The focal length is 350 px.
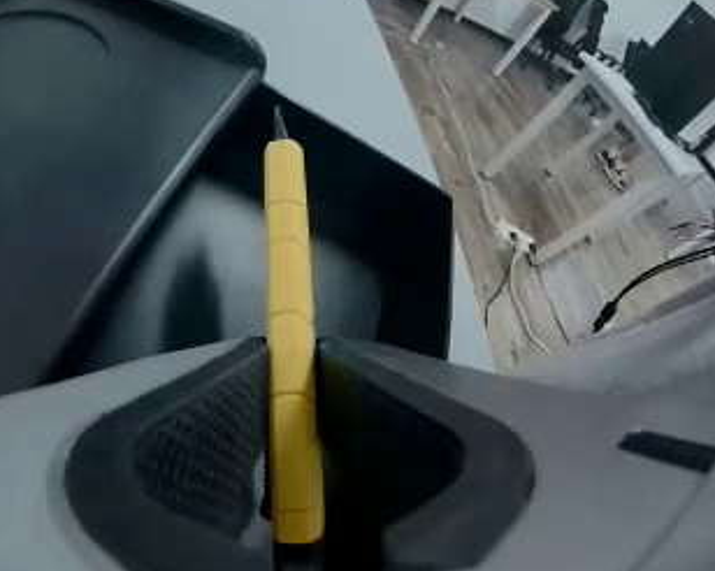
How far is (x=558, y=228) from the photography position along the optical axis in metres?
1.97

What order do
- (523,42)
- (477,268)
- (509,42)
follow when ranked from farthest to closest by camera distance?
(509,42)
(523,42)
(477,268)

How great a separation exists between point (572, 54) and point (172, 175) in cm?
475.2

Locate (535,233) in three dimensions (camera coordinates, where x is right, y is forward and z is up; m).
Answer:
(0.940, 1.822, 0.232)

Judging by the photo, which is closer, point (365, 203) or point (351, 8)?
point (365, 203)

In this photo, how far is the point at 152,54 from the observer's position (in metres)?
0.11

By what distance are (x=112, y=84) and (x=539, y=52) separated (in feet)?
16.59

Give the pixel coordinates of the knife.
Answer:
(282, 300)

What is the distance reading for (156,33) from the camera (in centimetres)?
11.3

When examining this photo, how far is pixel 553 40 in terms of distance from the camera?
124.49 inches

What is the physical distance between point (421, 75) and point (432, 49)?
58.1cm

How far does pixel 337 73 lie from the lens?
30.5cm

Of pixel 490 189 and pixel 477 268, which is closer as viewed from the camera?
pixel 477 268

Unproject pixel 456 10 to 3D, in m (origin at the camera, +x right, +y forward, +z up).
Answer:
(1.186, 2.933, 2.746)

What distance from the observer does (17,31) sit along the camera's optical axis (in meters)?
0.08

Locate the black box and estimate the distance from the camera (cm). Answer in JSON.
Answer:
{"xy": [358, 254], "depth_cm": 21.4}

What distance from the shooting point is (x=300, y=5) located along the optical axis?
33.1cm

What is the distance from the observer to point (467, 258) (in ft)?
4.81

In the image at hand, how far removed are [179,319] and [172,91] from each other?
0.10 m
